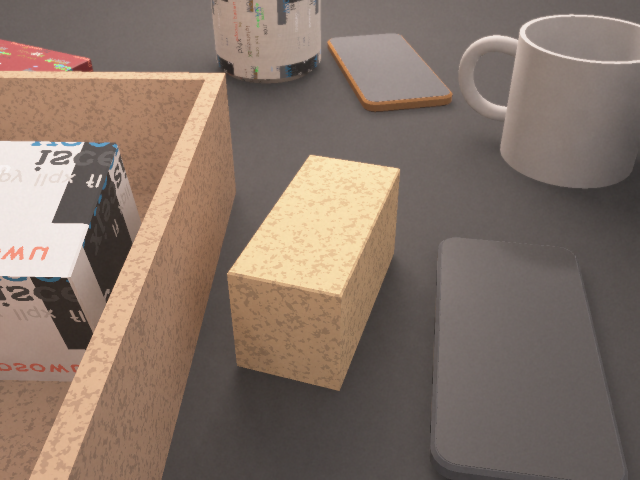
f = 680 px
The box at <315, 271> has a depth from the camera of 26.3 cm.
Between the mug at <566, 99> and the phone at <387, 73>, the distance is 18.3 cm.
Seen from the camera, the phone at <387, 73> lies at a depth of 53.6 cm.
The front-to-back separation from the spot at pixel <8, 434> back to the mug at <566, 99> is 12.2 cm.
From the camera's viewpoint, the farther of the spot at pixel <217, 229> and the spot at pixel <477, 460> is the spot at pixel <217, 229>.
